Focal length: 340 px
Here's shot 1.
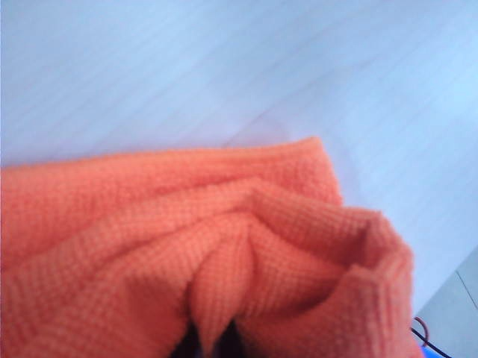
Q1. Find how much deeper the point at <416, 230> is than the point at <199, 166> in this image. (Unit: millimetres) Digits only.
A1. 41

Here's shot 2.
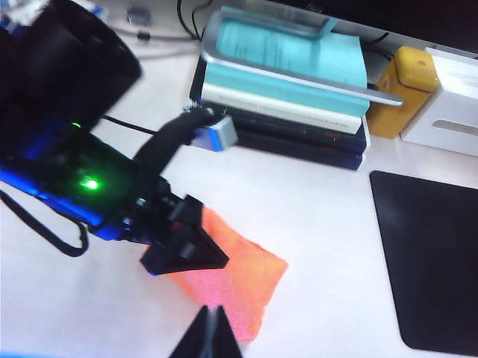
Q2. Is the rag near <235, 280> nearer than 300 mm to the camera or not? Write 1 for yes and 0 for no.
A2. 0

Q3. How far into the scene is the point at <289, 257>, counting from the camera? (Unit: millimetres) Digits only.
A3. 450

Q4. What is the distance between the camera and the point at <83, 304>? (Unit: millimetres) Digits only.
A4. 369

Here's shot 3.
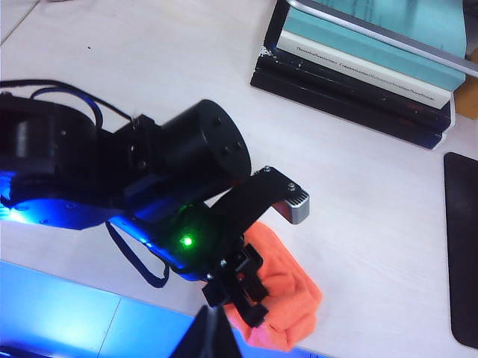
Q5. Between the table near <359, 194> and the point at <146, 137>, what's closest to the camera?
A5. point at <146, 137>

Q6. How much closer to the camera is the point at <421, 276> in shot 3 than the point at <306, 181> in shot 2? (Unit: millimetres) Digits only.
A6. 108

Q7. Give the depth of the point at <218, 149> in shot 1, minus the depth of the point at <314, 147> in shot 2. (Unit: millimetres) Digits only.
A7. -439

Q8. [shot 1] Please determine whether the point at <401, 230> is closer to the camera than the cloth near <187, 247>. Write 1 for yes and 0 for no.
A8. 0

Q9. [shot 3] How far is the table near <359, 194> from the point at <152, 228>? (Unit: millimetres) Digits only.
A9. 306

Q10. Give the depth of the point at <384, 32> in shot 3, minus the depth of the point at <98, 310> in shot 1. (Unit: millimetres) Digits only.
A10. 380

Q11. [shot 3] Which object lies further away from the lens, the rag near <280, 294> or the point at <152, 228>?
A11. rag near <280, 294>

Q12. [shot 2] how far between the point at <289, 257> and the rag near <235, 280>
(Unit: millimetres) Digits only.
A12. 92

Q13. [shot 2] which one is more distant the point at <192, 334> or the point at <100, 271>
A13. point at <100, 271>

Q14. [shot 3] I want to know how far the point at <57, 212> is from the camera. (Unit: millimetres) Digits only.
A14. 185

